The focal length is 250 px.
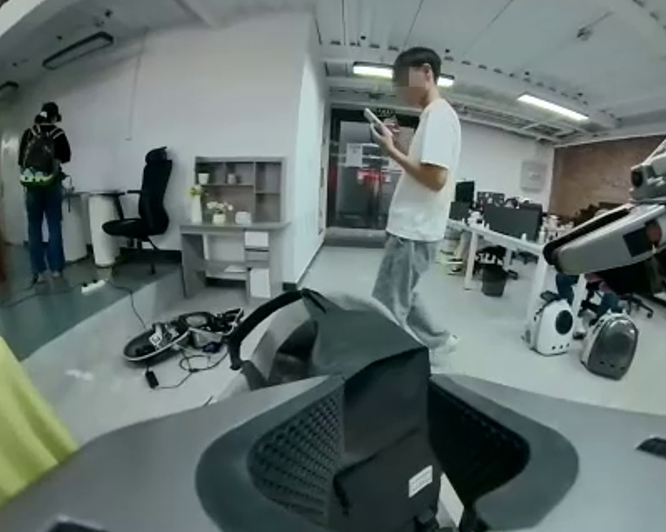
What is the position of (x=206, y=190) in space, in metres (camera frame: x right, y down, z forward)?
(-1.242, -0.700, 2.344)

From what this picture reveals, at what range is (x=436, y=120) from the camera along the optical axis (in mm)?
801

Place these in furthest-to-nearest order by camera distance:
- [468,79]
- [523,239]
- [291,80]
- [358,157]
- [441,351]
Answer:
[358,157]
[468,79]
[291,80]
[523,239]
[441,351]

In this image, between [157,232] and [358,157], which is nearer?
[157,232]

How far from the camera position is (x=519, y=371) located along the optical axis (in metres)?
1.273

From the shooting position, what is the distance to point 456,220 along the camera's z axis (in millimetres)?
2979

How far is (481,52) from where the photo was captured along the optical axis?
2021 millimetres

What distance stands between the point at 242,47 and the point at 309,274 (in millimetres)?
2602

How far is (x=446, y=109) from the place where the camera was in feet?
2.675

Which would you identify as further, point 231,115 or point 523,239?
point 231,115

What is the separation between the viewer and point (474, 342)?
5.391ft

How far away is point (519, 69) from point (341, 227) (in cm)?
394.6

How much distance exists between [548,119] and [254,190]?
15.457 feet

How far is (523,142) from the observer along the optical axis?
3.835m

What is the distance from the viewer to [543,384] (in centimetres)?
111.5

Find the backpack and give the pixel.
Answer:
(348,342)

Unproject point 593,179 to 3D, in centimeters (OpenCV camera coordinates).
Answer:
(458.2, -155.7, 284.2)

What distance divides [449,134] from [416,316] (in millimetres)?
942
